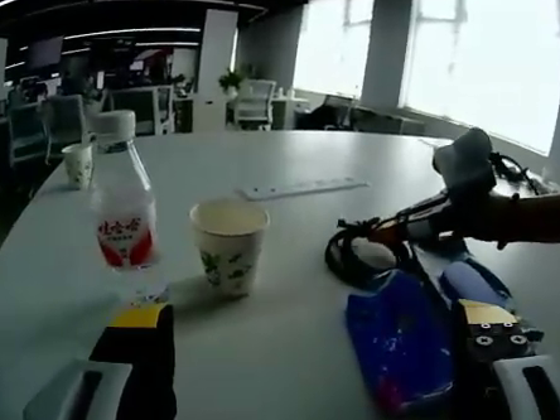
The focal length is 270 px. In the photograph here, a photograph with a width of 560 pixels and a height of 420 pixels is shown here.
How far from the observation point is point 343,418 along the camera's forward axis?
0.145 meters

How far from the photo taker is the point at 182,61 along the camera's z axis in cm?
493.3

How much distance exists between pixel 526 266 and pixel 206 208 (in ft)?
1.628

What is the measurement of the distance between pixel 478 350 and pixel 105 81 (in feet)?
11.203

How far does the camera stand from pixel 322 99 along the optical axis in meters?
3.632

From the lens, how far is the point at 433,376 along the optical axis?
148 millimetres

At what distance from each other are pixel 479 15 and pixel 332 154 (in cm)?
240.2

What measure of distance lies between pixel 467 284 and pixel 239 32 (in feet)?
22.664

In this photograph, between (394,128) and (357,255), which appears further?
(394,128)

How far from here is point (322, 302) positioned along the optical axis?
257 millimetres

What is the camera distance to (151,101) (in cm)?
184.3

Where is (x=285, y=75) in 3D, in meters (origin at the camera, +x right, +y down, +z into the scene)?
(0.067, -2.411, 4.367)

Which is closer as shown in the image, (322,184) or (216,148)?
(322,184)

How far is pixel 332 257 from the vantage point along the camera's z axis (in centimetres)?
31.9

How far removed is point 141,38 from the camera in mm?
4319

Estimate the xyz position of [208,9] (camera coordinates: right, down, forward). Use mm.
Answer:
(-1575, -4035, 4194)

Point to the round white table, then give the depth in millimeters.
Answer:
(252,387), 168 millimeters

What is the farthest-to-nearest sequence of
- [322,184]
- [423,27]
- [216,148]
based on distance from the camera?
[423,27], [216,148], [322,184]
